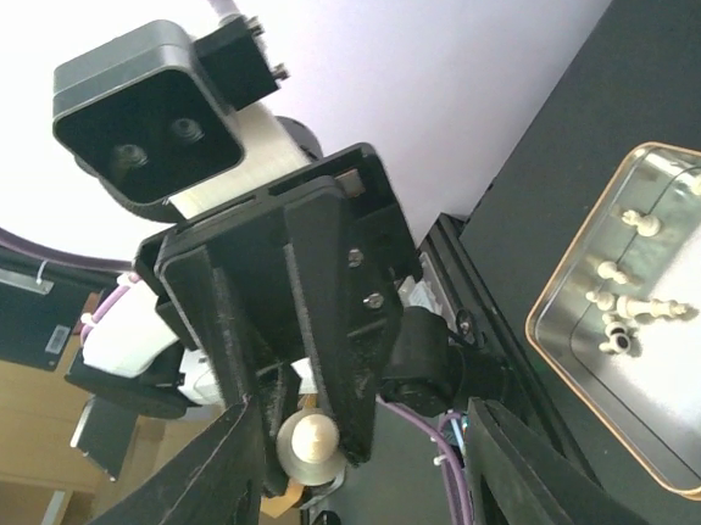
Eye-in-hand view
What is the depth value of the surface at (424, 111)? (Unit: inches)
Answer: 25.6 inches.
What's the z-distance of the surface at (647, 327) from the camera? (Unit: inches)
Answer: Depth: 14.3 inches.
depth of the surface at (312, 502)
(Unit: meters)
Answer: I'd say 0.826 meters.
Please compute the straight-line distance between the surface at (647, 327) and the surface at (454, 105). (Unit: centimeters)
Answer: 39.9 centimeters or so.
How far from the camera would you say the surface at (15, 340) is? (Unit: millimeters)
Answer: Estimated at 756 millimeters.
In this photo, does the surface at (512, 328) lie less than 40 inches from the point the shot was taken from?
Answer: yes
